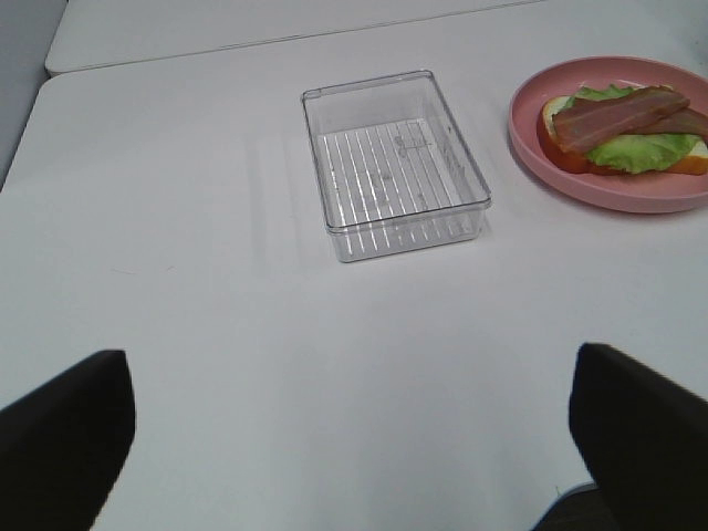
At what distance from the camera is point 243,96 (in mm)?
626

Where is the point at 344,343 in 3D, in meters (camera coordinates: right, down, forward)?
(-0.006, 0.077, 0.410)

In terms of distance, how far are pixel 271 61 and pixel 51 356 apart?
417 millimetres

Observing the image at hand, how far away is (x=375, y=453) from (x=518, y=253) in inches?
7.92

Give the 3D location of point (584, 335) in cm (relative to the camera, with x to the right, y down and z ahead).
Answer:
(16.9, 6.9, 40.0)

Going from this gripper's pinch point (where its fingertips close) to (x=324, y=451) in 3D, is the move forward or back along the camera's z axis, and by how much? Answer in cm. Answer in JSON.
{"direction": "forward", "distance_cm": 23.8}

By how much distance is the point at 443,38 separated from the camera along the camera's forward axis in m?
0.675

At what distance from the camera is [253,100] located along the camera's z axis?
2.034 ft

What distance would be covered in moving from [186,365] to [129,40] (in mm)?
507

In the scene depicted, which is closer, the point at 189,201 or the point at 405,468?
the point at 405,468

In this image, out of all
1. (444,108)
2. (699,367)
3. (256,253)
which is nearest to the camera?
(699,367)

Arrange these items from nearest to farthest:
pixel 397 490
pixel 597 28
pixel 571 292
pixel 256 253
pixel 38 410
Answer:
pixel 38 410 → pixel 397 490 → pixel 571 292 → pixel 256 253 → pixel 597 28

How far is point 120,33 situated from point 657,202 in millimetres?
677

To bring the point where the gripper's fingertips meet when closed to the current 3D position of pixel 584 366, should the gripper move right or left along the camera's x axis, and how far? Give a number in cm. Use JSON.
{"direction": "right", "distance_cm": 4.9}

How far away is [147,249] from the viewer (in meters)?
0.486

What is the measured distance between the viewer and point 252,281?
45.4 cm

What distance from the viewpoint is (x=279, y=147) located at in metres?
0.564

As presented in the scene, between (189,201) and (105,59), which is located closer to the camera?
(189,201)

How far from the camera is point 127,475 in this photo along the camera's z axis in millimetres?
359

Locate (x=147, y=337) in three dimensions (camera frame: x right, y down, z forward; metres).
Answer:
(-0.159, 0.075, 0.426)

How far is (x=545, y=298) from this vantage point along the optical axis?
423mm

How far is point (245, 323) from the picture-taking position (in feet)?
1.405

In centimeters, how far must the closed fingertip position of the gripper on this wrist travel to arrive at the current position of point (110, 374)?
4.9

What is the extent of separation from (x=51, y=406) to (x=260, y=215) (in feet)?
1.369

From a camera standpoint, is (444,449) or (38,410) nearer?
(38,410)

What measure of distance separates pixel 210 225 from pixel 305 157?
0.393 feet

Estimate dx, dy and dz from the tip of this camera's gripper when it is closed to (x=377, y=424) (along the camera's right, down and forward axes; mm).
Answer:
(17, 91, 247)
